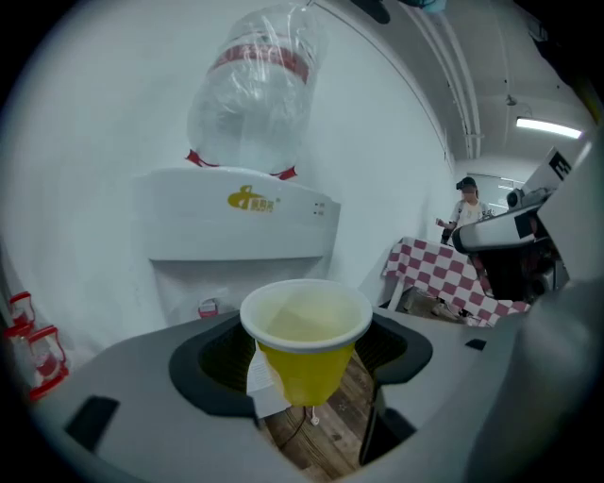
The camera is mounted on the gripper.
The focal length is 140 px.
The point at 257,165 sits 22.6 cm from the camera.
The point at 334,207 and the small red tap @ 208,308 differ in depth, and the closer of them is the small red tap @ 208,308.
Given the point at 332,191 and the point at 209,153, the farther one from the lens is the point at 332,191.
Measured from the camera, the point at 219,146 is 18.5 cm away.
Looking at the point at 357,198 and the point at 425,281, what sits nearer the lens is the point at 357,198.
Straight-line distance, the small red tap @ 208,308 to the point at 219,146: 23.7 cm.
